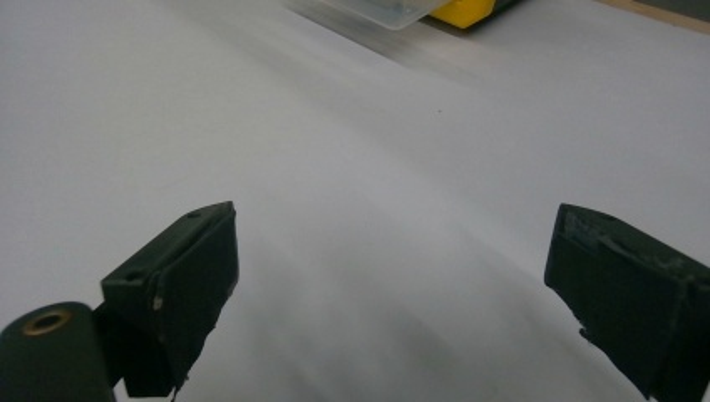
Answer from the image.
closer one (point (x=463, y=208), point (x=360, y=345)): point (x=360, y=345)
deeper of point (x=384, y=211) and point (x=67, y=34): point (x=67, y=34)
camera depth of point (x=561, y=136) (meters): 0.20
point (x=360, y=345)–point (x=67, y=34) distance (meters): 0.28
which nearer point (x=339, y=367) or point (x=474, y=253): point (x=339, y=367)
